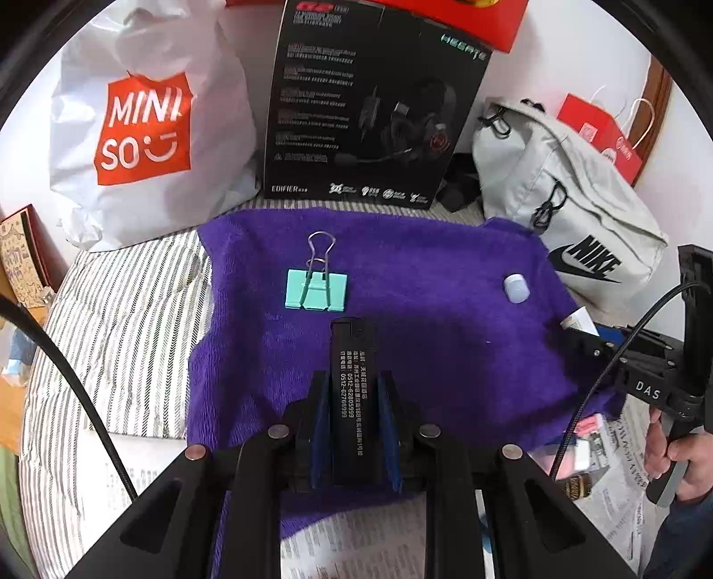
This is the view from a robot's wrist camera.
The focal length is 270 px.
Q1. Estimate depth: the small pale cap at [516, 289]. (in inches)
A1. 9.3 inches.

Q2. If I'm looking through this camera, how far away is the teal binder clip at [317, 287], in inches?
A2. 7.4 inches.

Q3. Give the depth of the surface at [564, 157] relative to the camera. (in inches)
A3. 8.2 inches.

Q4. Is the surface at [487, 411] less than 16 inches out from the lens? Yes or no?
A4. Yes.

Q5. Depth difference? the purple towel at [424, 258] vs. the surface at [140, 425]. (in inches)
A5. 5.1 inches.

